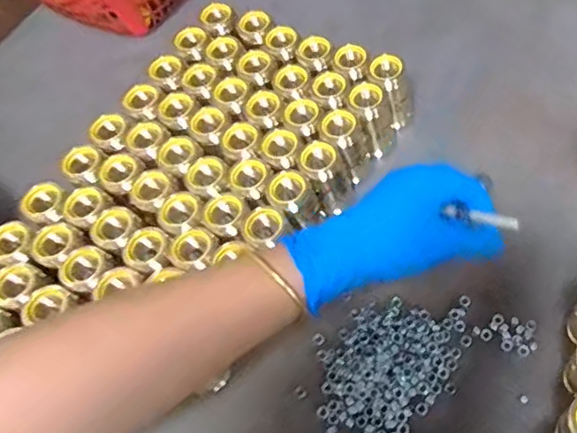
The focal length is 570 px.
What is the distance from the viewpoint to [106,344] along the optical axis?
1.004ft

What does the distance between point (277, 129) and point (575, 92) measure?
0.837 feet

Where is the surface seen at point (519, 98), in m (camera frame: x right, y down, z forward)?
(0.203, -0.104, 0.466)

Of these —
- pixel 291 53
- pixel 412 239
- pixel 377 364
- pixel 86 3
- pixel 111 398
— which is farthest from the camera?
pixel 86 3

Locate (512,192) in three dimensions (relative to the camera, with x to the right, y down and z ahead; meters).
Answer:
(0.181, -0.020, 0.429)

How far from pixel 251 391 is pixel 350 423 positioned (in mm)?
74

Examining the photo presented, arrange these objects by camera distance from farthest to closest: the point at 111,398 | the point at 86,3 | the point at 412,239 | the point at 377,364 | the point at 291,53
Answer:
the point at 86,3 > the point at 291,53 > the point at 377,364 > the point at 412,239 > the point at 111,398

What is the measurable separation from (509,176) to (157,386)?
294 millimetres

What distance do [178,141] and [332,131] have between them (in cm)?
11.5

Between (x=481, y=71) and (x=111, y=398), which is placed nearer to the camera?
(x=111, y=398)

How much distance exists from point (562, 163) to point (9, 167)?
1.609ft

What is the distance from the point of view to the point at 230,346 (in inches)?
12.95

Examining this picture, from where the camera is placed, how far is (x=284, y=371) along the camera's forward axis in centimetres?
40.9

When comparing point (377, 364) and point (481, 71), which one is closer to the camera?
point (377, 364)

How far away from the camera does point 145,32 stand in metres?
0.62

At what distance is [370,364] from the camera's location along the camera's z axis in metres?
0.39

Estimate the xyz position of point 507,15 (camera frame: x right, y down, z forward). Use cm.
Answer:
(21.0, -19.4, 51.0)

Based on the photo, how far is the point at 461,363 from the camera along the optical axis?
14.77 inches

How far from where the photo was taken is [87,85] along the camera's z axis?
621 mm

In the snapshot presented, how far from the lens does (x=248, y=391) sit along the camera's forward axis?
41.3cm

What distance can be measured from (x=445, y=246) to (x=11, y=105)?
45.4 centimetres

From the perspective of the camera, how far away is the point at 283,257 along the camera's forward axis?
1.083 feet
